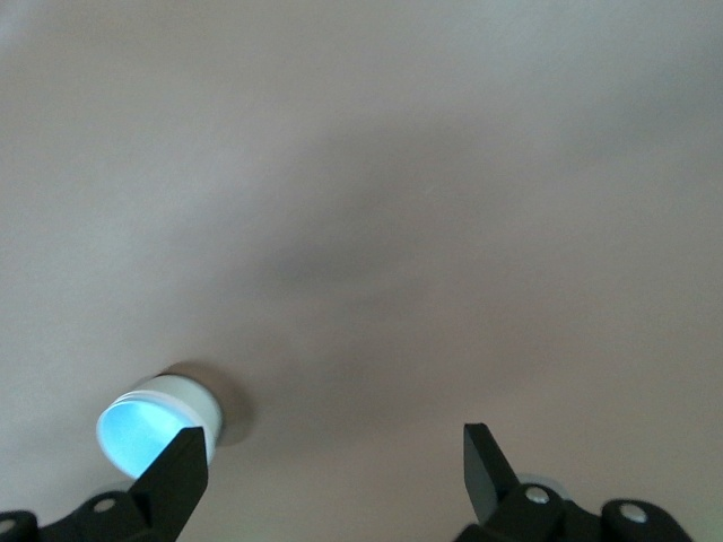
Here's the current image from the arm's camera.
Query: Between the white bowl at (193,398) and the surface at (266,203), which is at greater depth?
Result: white bowl at (193,398)
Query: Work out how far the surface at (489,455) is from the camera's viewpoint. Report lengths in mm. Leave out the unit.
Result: 124
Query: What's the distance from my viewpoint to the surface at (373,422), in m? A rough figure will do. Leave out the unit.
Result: 0.48
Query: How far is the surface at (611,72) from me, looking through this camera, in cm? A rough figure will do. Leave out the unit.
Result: 30
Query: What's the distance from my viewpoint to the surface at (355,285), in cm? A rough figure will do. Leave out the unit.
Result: 41
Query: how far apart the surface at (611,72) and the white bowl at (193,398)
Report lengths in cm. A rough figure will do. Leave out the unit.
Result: 48
